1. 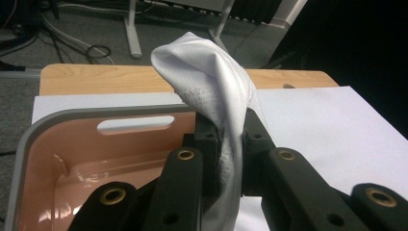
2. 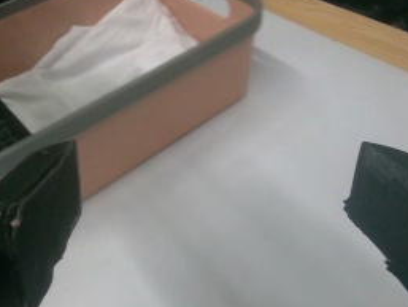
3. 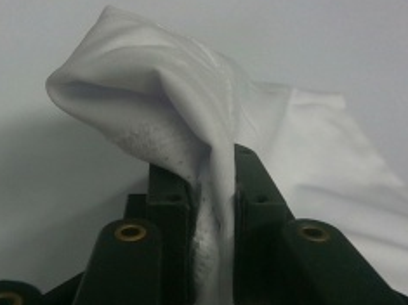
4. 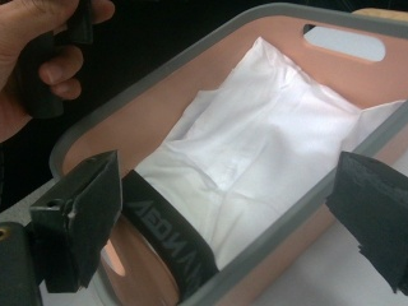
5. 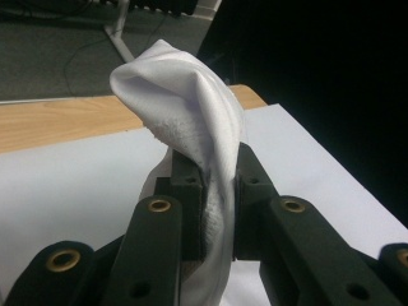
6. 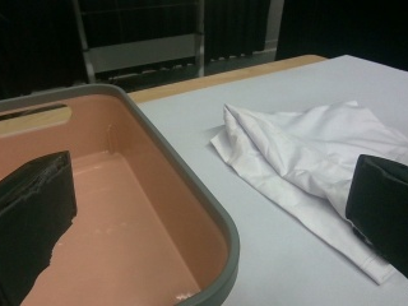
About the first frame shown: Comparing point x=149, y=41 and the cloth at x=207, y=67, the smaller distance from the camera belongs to the cloth at x=207, y=67.
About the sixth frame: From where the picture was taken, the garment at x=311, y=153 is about 33.4 cm away.
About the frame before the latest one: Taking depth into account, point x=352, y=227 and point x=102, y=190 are 39.4 cm apart.
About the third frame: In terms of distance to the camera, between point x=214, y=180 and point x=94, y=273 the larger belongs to point x=214, y=180.
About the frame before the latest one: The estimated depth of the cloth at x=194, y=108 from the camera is 9.6 cm.
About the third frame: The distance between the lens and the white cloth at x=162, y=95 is 9.4 cm.
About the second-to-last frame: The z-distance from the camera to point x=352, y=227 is 46.3 cm.
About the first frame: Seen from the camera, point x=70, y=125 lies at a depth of 19.6 cm.
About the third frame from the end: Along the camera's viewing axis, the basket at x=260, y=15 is 29.3 cm out.
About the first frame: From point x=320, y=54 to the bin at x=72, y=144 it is 153.3 cm.
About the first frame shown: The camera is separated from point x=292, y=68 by 161.0 cm.
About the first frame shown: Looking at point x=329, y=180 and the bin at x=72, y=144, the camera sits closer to the bin at x=72, y=144.
